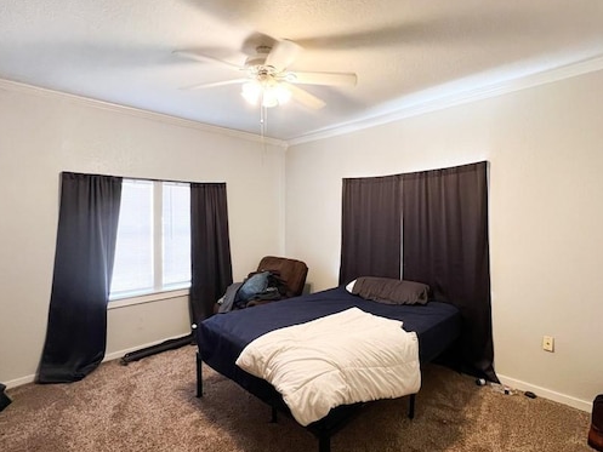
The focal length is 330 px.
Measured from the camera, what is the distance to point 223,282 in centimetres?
409

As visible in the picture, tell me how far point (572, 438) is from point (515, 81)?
2.56m

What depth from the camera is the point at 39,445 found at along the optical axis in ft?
7.11

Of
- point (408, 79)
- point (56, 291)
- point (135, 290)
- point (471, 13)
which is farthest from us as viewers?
point (135, 290)

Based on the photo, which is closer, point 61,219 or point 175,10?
point 175,10

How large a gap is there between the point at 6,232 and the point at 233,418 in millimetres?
2377

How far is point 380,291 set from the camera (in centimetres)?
310

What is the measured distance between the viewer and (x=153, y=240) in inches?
147

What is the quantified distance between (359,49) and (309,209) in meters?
2.43

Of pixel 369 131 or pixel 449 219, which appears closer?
pixel 449 219

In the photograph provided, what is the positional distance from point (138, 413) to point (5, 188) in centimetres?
210

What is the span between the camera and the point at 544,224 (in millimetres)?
2406

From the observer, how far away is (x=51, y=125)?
3.05 m

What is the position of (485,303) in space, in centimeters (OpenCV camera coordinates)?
(159, 67, 271)

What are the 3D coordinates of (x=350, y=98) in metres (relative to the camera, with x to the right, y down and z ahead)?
(0.46, -1.18, 3.03)

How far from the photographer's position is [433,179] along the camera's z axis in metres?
3.03

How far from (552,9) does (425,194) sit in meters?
1.68

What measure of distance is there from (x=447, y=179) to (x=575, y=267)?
119 centimetres

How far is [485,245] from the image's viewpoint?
271 centimetres

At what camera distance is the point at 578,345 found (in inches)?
88.8

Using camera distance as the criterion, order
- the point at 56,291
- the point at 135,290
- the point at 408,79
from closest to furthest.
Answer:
the point at 408,79
the point at 56,291
the point at 135,290

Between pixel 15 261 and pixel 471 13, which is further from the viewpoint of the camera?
pixel 15 261

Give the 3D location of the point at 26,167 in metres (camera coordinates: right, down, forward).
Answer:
(-2.29, -0.49, 2.95)
